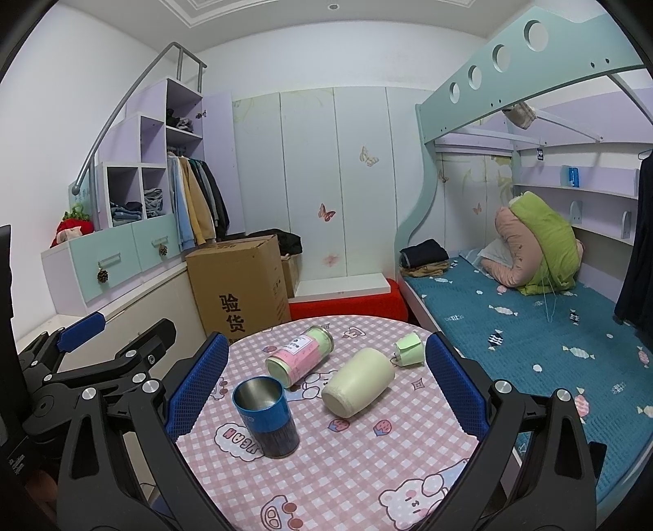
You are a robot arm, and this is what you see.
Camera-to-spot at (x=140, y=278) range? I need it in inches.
It's 37.2 inches away.
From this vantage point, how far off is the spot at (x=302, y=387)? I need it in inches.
Depth: 16.6 inches.
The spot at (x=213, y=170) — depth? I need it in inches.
It's roughly 64.4 inches from the lens.
